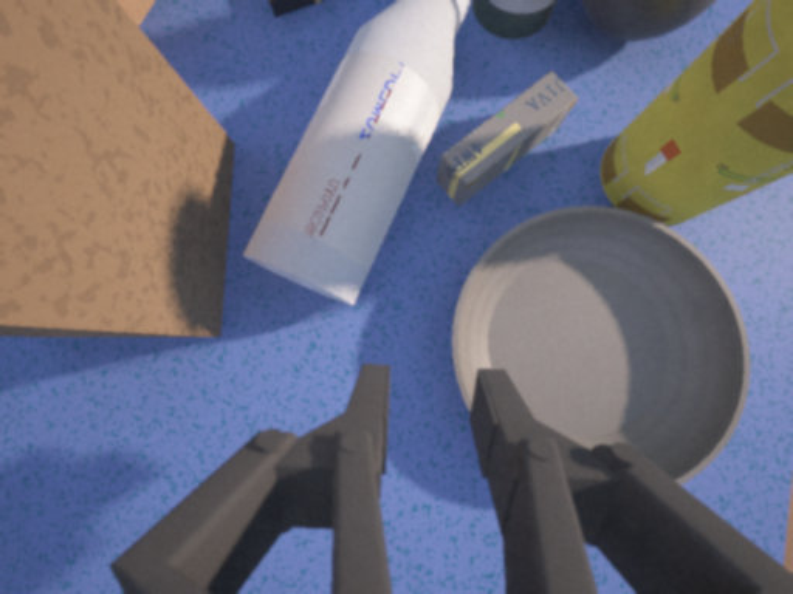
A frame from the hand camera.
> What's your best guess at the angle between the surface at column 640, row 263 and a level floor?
~39°
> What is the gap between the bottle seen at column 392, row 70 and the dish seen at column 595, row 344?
~0.039 meters
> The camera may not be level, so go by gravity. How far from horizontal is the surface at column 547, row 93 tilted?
~0°
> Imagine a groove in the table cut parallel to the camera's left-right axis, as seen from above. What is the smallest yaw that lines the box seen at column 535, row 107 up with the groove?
~39°
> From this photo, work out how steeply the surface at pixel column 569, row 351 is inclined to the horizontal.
~0°
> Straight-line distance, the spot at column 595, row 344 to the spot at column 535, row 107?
~0.111 meters
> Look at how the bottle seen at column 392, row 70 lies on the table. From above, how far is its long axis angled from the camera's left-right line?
~66°
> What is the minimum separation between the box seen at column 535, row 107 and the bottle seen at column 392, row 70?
~0.008 meters
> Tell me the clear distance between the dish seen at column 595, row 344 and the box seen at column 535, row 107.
~0.026 meters
